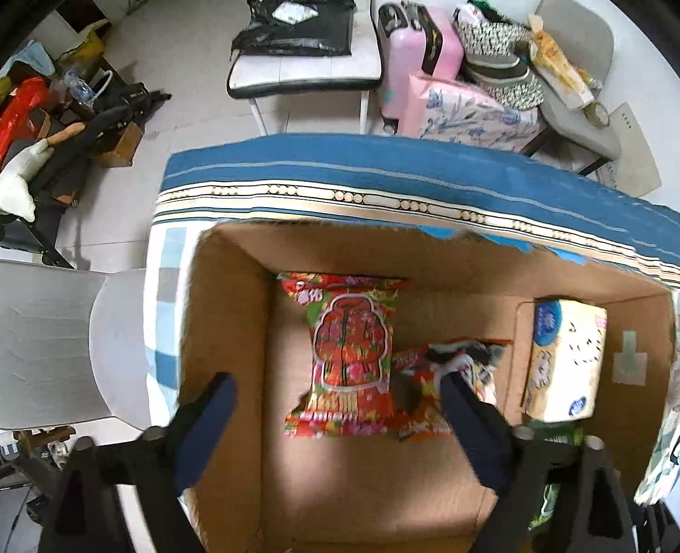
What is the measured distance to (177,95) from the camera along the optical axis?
3.795 feet

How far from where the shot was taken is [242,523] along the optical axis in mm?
134

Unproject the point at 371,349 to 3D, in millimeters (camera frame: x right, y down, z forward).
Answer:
(21, 47, 177)

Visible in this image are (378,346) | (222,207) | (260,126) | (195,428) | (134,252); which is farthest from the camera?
(134,252)

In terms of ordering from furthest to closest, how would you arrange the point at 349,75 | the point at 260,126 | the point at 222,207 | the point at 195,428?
the point at 260,126, the point at 349,75, the point at 222,207, the point at 195,428

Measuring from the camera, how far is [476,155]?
0.241 m

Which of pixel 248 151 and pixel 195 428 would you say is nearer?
pixel 195 428

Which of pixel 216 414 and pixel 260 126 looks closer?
pixel 216 414

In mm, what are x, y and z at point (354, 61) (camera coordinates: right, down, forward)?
(41, -603, 620)

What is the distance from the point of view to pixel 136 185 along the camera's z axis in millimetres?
1074

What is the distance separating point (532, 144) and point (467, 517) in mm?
1146

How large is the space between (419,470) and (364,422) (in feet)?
0.280

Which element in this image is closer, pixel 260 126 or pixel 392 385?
pixel 392 385

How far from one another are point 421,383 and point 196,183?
0.849ft

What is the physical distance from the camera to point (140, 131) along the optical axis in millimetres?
1091

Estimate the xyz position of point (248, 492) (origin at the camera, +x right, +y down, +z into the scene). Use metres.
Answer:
(-0.068, 0.158, 0.155)

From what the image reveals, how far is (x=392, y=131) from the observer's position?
1.026m

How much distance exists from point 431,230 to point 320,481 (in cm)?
20.8

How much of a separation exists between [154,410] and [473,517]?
340 millimetres

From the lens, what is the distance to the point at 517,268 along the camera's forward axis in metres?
0.133

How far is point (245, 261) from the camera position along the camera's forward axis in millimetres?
152

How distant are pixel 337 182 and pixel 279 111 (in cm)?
110.8

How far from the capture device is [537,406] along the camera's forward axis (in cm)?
16.6
